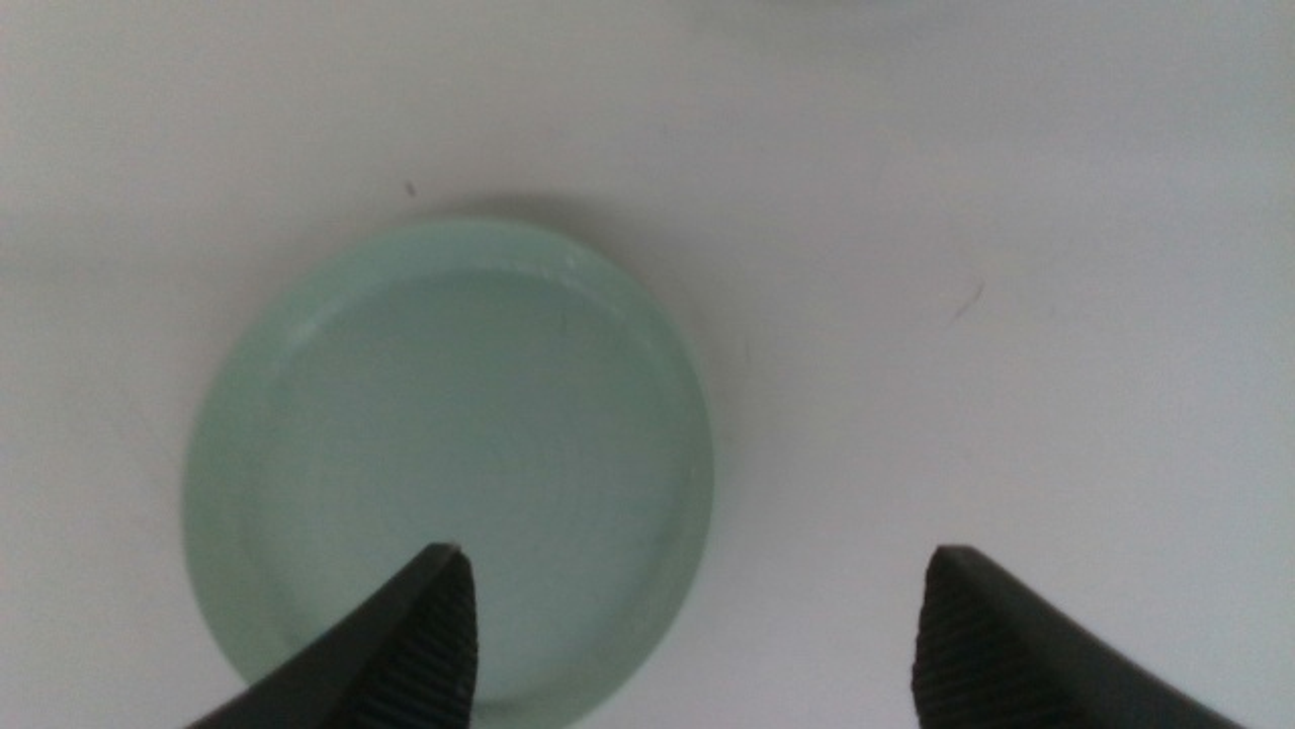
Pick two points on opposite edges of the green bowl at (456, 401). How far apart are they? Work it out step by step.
Physical size ≈ 18.8 cm
Edges: (200, 416), (707, 515)
Size in pixels = √((707 − 200)² + (515 − 416)²) = 517 px
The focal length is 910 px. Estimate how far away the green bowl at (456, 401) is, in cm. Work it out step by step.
Depth = focal length × physical size ÷ size in pixels = 910 × 18.8 ÷ 517 = 33.1 cm
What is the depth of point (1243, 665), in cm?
27.3
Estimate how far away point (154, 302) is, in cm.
35.2
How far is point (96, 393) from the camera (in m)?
0.348
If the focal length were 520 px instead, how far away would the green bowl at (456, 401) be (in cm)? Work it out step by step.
Depth = focal length × physical size ÷ size in pixels = 520 × 18.8 ÷ 517 = 18.9 cm
